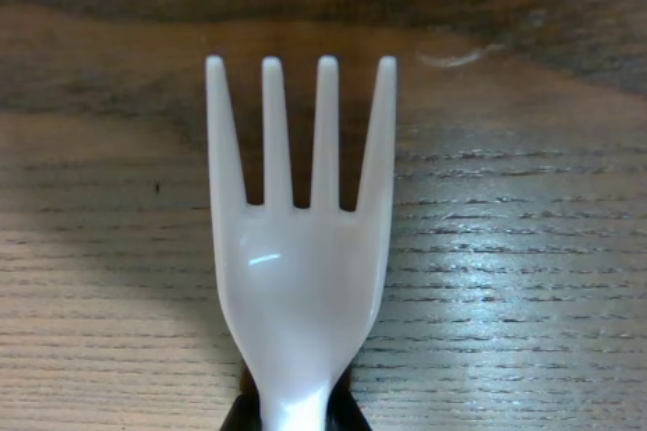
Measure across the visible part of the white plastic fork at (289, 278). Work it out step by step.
True size ~ 2.7 cm
Edges: (216, 278), (384, 278)
Size in pixels = 384 - 216 = 168 px
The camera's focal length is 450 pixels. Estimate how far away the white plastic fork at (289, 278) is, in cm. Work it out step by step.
Depth = focal length * true size / size in pixels = 450 * 2.7 / 168 = 7.2 cm
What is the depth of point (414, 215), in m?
0.067
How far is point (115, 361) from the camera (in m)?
0.095
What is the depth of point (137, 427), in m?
0.111
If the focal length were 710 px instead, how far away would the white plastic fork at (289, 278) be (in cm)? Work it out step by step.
Depth = focal length * true size / size in pixels = 710 * 2.7 / 168 = 11.4 cm
